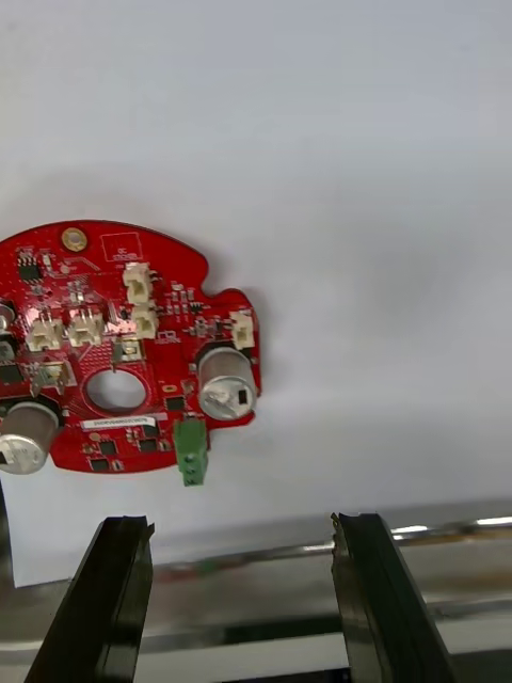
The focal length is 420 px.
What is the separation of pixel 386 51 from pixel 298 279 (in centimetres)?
6.6

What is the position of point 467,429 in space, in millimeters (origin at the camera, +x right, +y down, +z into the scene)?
(86, 38, 161)

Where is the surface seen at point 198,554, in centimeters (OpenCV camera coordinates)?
(-1.9, 8.9, 16.6)

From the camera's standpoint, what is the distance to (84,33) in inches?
4.02

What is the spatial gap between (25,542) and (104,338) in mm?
94

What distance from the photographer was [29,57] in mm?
103

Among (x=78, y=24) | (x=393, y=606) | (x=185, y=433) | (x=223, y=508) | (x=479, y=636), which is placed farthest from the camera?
(x=479, y=636)

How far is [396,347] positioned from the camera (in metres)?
0.144

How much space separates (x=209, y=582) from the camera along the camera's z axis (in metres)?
0.157

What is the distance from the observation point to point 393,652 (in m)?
0.066

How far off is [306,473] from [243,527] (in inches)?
1.35

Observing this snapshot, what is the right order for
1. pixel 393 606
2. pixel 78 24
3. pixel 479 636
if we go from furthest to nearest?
pixel 479 636
pixel 78 24
pixel 393 606

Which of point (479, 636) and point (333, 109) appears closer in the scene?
point (333, 109)

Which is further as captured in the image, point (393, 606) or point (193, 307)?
point (193, 307)

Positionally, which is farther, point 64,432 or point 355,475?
point 355,475

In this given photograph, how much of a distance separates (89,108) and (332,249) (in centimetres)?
7.8

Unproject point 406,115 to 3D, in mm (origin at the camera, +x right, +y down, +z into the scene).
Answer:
(46, -61, 117)

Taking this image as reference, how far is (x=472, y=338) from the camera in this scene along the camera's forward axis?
14.6 cm

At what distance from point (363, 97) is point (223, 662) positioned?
0.801ft

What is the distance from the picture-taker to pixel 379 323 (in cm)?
14.0

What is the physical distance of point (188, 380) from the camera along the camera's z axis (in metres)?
0.131

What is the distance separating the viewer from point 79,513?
15.4 cm

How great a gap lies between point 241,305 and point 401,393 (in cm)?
7.1
